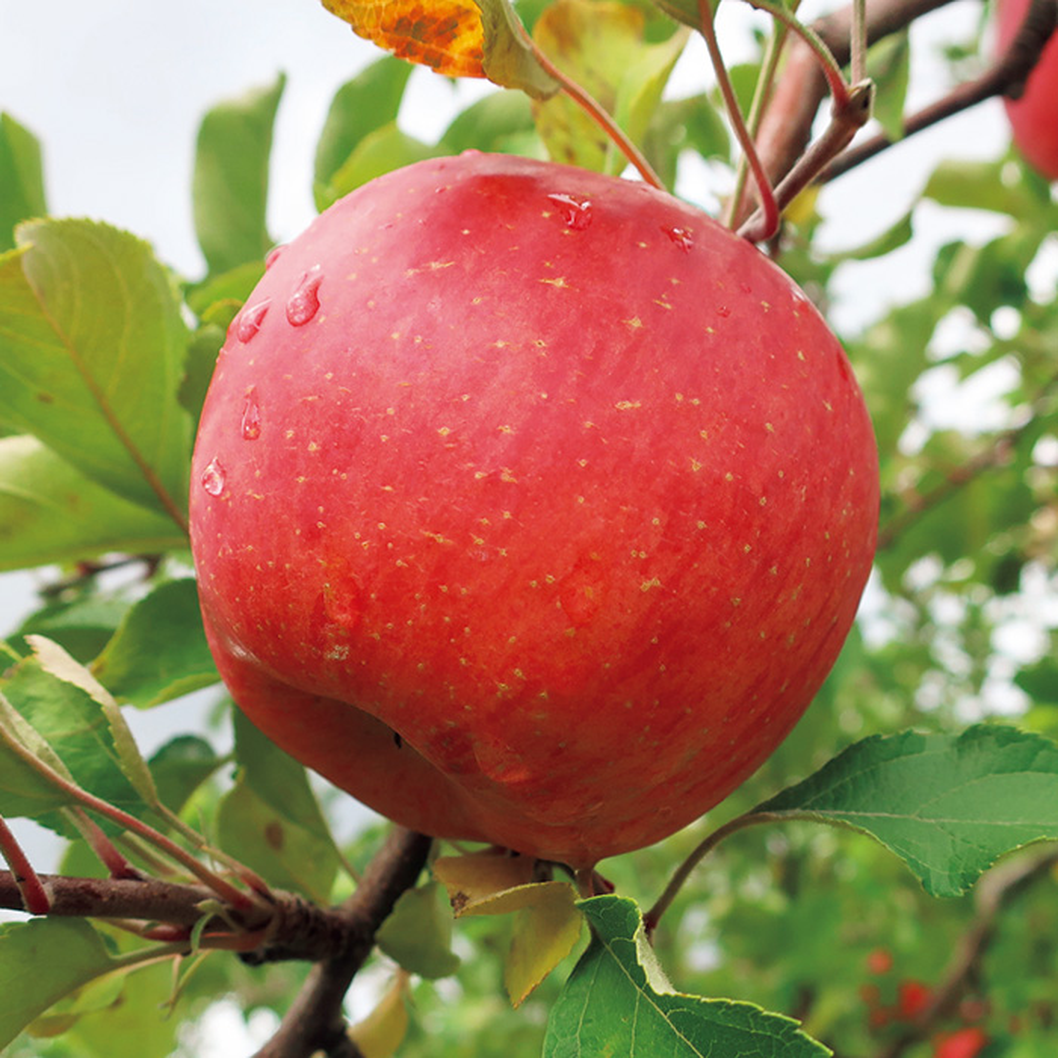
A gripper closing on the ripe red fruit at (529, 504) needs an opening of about 0.086 m.
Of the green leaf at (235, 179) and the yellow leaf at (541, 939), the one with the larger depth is the green leaf.
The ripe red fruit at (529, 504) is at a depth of 0.194 m.
